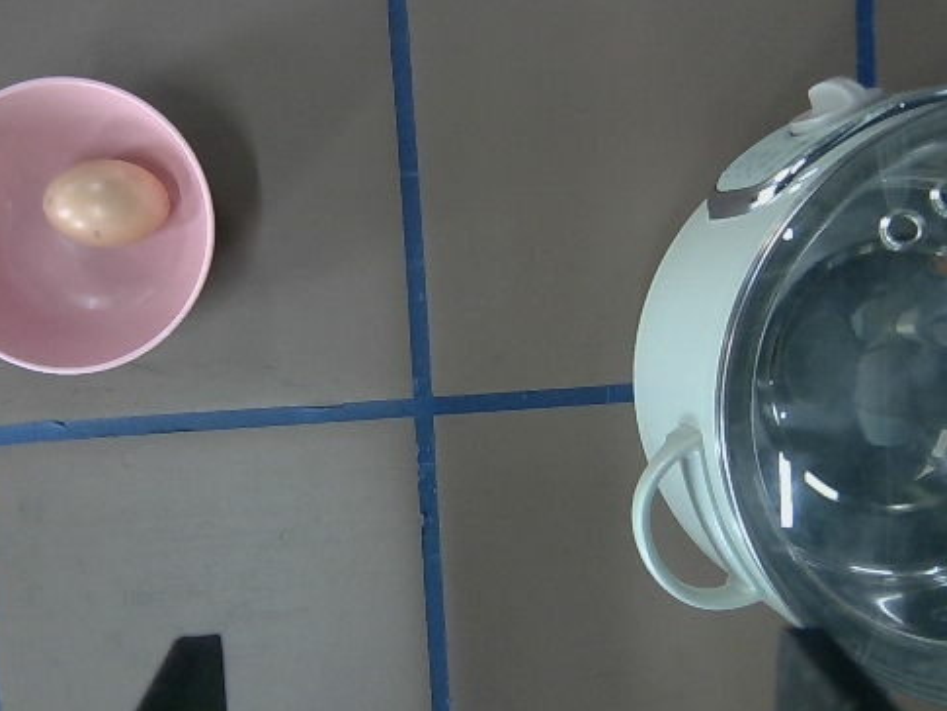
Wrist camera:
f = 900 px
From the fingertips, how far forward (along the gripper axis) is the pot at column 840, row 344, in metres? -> about 0.270 metres
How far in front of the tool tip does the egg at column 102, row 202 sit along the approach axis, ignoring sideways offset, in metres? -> about 0.276 metres
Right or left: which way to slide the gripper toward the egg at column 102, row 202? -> left
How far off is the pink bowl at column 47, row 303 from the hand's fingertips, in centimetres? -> about 36.1 centimetres
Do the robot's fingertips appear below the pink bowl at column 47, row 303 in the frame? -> yes
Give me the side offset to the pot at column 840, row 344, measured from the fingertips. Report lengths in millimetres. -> 185 millimetres to the right
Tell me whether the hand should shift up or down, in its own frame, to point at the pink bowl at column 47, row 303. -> up
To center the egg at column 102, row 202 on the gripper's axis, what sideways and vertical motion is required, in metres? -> 0.164 metres to the left and 0.088 metres up
